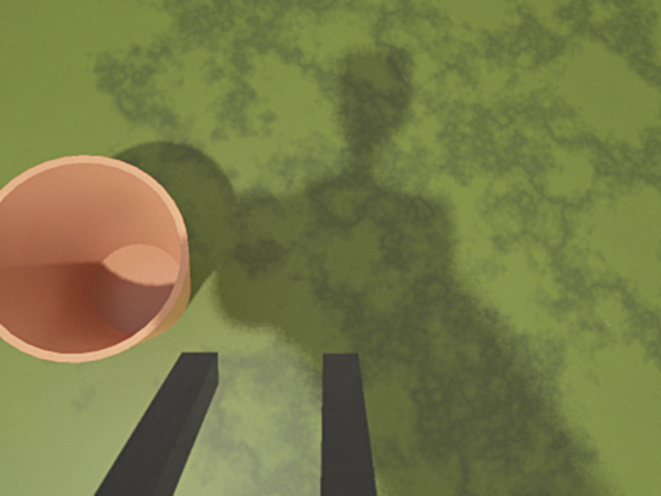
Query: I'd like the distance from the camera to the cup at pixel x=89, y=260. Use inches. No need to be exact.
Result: Approximately 12 in.
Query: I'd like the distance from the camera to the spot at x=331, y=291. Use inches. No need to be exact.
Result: Approximately 13 in.
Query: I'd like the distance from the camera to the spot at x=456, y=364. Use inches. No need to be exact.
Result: Approximately 13 in.
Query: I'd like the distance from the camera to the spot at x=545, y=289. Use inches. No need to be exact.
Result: Approximately 14 in.
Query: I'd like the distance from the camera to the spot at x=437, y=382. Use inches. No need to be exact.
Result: Approximately 13 in.
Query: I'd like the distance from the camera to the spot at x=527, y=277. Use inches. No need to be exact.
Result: Approximately 14 in.
